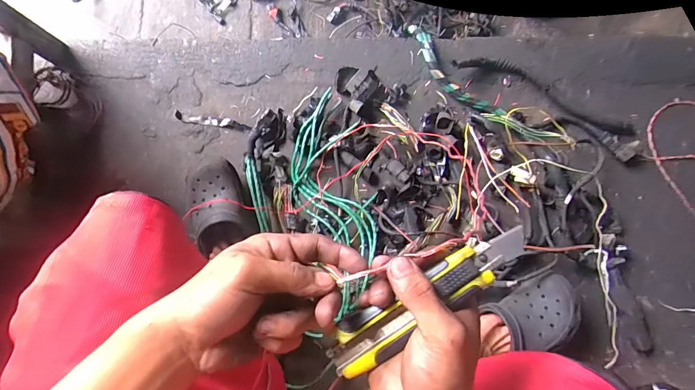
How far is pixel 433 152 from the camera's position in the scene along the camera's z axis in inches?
30.89

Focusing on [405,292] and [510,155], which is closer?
[405,292]

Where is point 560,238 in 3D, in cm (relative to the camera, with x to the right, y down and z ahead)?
(43.2, 8.8, 74.6)

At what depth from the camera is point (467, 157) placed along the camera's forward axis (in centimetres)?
77.3

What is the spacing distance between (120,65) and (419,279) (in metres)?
0.88

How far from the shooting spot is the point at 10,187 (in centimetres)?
58.0

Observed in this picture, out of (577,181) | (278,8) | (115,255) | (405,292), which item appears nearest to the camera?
(405,292)

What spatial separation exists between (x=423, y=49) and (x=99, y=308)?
0.74 metres

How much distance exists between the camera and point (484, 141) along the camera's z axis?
31.29 inches

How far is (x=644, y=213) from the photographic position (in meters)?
0.76

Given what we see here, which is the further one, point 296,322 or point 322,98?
point 322,98

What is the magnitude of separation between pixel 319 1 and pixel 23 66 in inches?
32.17

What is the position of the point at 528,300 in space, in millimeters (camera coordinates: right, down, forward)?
(335, 196, 678)

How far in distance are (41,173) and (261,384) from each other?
75.0 cm

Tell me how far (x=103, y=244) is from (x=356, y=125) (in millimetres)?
563

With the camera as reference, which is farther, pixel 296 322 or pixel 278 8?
pixel 278 8

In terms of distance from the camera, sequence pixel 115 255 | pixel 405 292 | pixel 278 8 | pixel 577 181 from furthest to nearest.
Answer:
1. pixel 278 8
2. pixel 577 181
3. pixel 115 255
4. pixel 405 292

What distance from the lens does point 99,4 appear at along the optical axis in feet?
4.37

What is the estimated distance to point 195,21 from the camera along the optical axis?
125.5 centimetres

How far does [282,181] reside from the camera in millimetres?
778

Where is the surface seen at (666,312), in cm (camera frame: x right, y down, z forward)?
(64.8, 23.9, 74.5)

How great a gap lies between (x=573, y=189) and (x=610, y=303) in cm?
24.3

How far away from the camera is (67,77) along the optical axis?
0.81m
